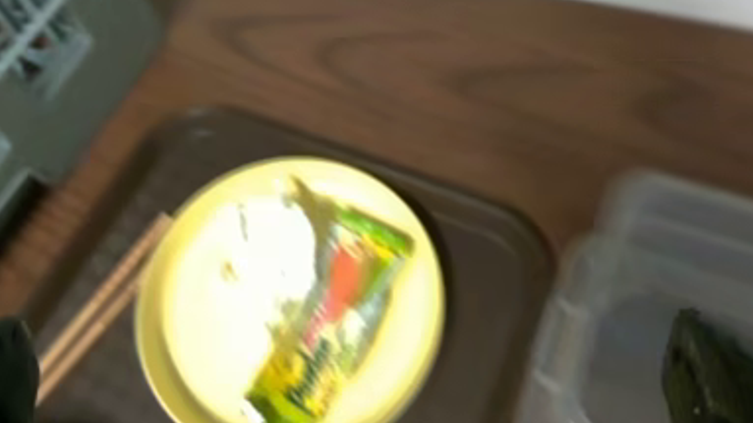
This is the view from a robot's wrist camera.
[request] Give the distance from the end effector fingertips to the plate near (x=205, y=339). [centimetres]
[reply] 31
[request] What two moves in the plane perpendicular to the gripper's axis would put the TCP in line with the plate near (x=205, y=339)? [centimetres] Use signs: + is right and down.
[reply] [-8, 20]
